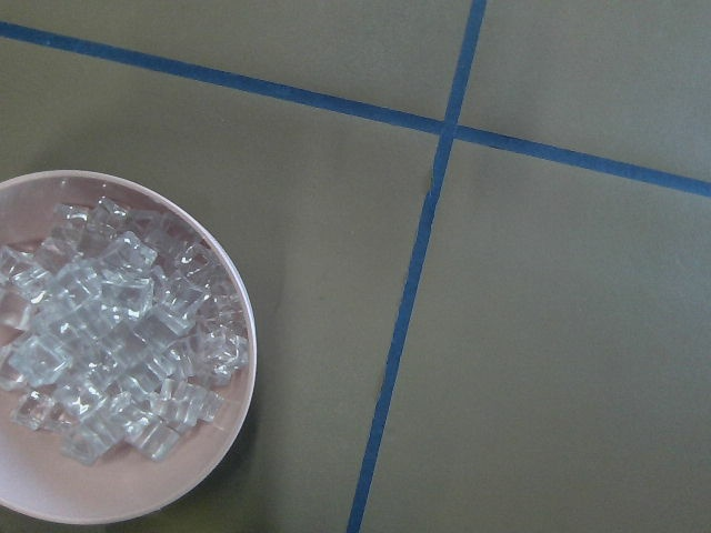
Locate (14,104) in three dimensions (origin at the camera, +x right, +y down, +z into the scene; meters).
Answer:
(-0.243, -0.114, 0.364)

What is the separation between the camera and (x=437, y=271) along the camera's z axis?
376mm

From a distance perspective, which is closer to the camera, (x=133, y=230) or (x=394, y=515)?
(x=133, y=230)

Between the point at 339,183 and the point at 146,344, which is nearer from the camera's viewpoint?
the point at 146,344

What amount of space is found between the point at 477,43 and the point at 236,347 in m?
0.27

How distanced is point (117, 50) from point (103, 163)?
0.262 feet

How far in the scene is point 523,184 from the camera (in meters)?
0.37

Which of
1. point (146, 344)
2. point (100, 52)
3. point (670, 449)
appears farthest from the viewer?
point (670, 449)

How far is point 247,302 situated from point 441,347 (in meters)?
0.16

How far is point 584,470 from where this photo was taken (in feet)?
1.28

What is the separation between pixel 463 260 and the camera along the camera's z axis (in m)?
0.38

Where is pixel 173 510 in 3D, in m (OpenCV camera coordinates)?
(-0.140, 0.188, 0.392)

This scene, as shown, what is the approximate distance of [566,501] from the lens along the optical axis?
39.2 centimetres

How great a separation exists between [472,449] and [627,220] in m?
0.20

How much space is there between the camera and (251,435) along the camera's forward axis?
1.269 feet

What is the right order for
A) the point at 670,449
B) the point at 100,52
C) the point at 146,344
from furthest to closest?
the point at 670,449, the point at 100,52, the point at 146,344

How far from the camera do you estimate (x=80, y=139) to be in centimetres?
36.7

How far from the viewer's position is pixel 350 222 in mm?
372

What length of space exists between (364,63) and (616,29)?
178 mm

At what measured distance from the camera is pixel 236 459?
0.39 metres

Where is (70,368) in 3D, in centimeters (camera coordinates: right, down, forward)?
(-18.0, 6.5, 32.2)

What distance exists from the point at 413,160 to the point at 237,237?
13.9cm

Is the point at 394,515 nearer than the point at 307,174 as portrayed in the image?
No
